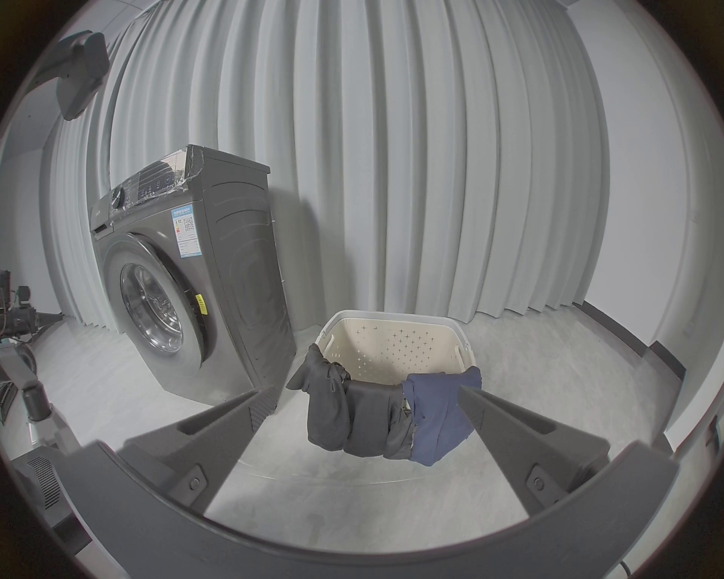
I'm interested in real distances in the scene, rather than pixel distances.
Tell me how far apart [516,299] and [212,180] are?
1.58 m

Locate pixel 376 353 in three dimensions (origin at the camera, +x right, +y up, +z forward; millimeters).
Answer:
(49, -219, 653)

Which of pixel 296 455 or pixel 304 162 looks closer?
pixel 296 455

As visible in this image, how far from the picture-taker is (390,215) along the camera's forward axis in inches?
34.85

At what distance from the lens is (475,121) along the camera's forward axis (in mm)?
678

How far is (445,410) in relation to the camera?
12.48 inches

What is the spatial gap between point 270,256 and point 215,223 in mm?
305

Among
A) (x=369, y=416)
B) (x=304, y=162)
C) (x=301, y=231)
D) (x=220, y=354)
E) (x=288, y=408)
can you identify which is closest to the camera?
(x=369, y=416)

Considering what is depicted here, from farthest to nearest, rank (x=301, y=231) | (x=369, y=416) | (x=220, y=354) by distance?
(x=301, y=231)
(x=220, y=354)
(x=369, y=416)

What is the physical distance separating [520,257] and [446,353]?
3.031 feet

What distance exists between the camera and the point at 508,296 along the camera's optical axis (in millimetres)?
1087

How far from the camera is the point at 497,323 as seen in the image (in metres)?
1.08

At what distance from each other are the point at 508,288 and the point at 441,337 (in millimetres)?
787

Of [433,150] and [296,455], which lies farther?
[433,150]

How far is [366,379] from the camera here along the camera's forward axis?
2.345 ft

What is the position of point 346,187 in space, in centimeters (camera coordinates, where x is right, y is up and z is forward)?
(-7.3, 46.8, 84.3)

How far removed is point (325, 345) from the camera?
0.51m

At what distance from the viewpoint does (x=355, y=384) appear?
390 mm

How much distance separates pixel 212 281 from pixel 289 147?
71.0cm

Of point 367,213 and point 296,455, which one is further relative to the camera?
point 367,213

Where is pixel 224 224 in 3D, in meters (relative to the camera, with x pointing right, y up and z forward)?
(-0.337, 0.160, 0.407)

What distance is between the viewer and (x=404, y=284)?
37.98 inches

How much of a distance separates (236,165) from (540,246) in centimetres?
148.3
